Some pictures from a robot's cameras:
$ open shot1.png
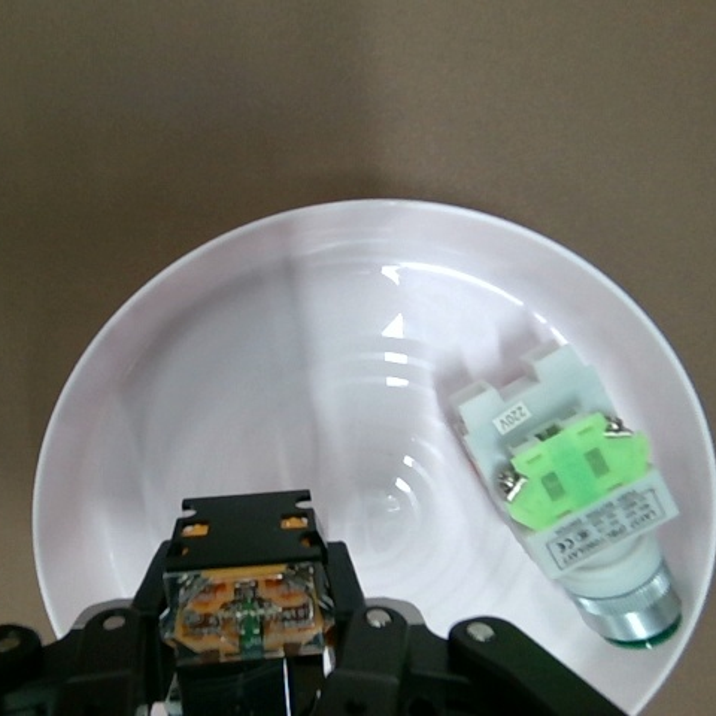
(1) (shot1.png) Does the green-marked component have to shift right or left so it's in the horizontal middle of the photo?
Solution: Left.
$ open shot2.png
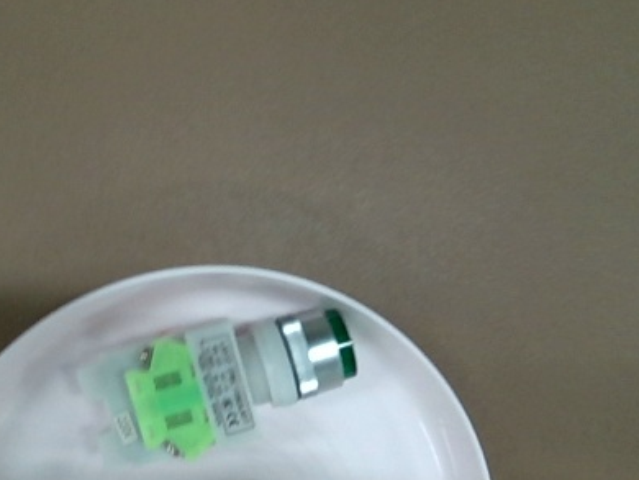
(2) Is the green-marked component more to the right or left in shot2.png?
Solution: Left.
